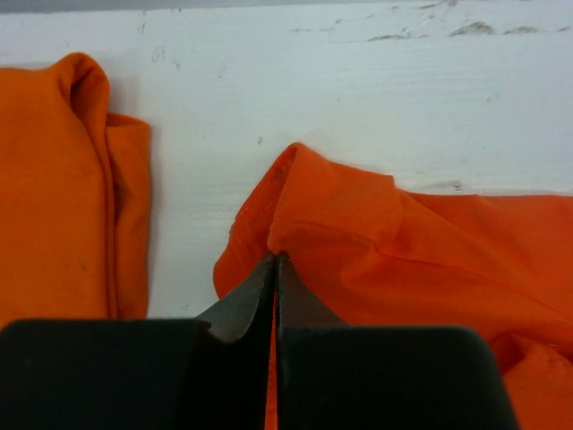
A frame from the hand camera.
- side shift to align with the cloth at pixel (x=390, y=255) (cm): right by 6
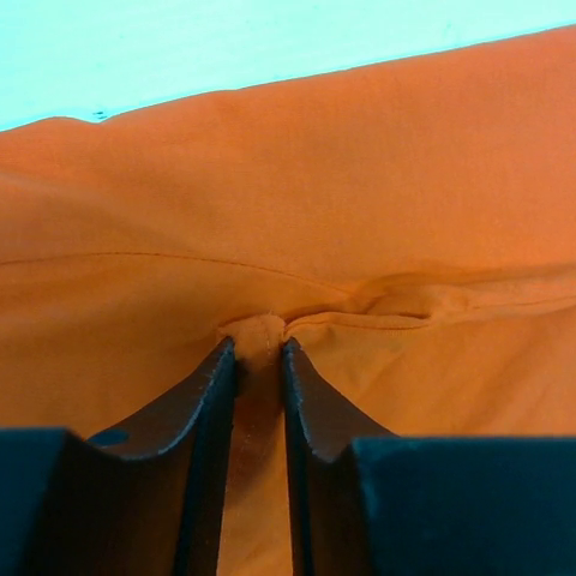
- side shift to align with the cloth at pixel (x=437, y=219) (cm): right by 6
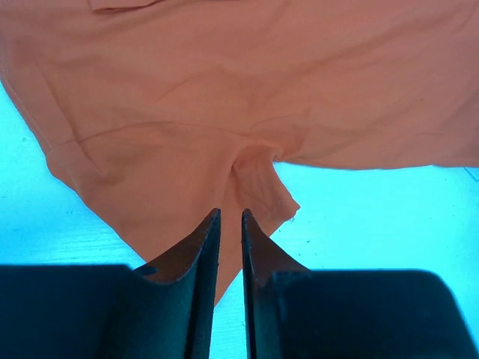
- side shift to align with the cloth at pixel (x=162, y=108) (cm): left by 6
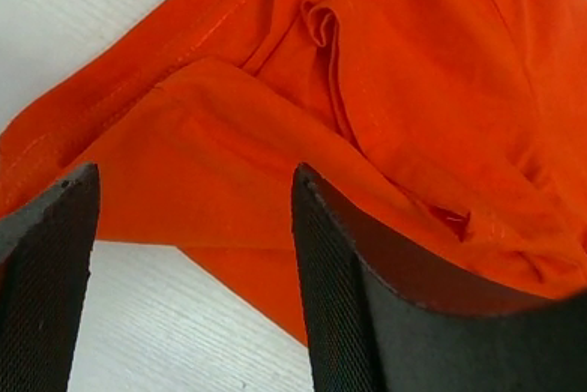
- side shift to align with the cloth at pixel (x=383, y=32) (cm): right by 8
